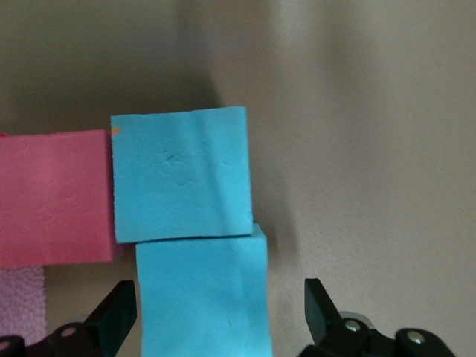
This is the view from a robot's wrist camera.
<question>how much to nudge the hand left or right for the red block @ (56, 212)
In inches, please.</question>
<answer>2.7 inches to the left.</answer>
